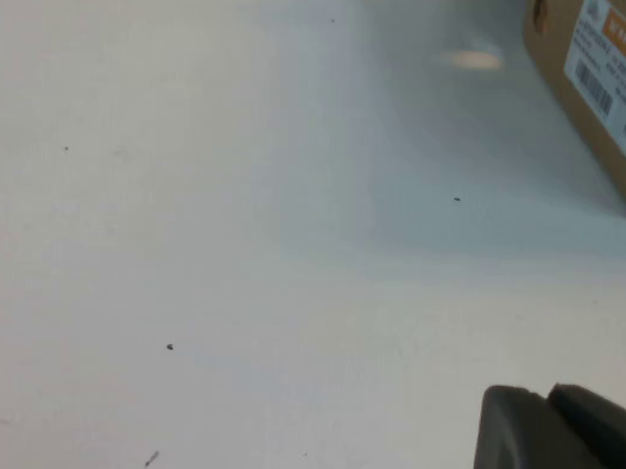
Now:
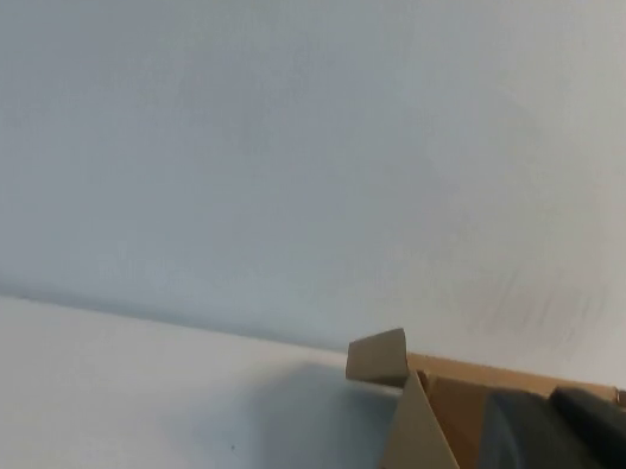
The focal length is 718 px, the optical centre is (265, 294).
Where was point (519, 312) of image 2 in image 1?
out of view
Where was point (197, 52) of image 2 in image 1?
out of view
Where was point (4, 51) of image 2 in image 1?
out of view
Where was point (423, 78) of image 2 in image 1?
out of view
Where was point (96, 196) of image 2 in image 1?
out of view
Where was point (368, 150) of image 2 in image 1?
out of view
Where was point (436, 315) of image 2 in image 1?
out of view
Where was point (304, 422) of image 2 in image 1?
out of view
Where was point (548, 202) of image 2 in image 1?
out of view
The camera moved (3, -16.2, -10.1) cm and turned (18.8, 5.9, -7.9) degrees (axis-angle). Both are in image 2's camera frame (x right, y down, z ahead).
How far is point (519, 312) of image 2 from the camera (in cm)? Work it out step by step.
Match in image 1: out of view, so can't triangulate
Estimated depth ≈ 83.0 cm
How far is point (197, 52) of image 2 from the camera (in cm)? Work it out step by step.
Match in image 1: out of view, so can't triangulate
Estimated depth ≈ 68.8 cm
